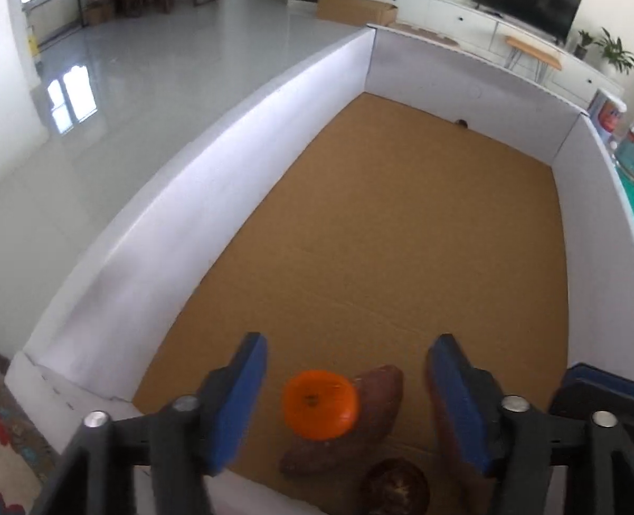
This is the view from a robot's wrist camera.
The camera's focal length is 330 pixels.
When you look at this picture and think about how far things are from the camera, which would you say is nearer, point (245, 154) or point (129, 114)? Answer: point (245, 154)
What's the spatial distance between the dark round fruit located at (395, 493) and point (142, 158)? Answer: roughly 155 centimeters
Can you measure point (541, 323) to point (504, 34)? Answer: roughly 272 centimeters
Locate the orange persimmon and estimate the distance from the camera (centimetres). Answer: (319, 404), 13 centimeters
